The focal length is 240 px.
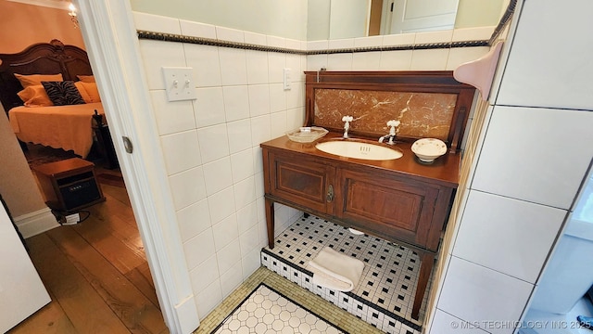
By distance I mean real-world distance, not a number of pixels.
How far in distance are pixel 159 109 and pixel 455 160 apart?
4.10 feet

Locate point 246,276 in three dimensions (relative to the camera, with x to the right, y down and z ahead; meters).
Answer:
(-0.32, 0.68, 1.50)

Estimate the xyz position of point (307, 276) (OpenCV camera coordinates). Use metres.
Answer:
(0.06, 0.65, 1.40)

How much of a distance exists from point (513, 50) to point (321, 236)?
1.46 metres

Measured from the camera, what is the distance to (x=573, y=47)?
47cm

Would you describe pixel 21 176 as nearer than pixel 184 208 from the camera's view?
No

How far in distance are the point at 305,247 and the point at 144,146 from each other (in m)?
1.15

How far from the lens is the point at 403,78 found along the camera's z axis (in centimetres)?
128

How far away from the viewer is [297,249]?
1.59 metres

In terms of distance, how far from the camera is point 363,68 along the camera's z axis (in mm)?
1430

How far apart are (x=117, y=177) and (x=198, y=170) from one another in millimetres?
2470

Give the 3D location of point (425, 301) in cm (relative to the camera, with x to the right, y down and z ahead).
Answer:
(65, 68, 121)

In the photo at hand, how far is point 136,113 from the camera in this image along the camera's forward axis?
32.0 inches

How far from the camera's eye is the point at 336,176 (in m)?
1.13

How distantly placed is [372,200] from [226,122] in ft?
2.51

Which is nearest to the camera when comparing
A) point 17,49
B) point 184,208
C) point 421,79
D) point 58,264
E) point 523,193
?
point 523,193

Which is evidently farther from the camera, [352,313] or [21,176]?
[21,176]

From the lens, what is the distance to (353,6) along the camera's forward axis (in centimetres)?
142

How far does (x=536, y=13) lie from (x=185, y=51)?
1.01 m

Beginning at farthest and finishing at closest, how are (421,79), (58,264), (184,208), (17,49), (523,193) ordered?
(17,49)
(58,264)
(421,79)
(184,208)
(523,193)

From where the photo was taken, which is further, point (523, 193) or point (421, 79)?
point (421, 79)

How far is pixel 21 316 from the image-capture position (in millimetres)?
1229

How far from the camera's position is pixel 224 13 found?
1.03m
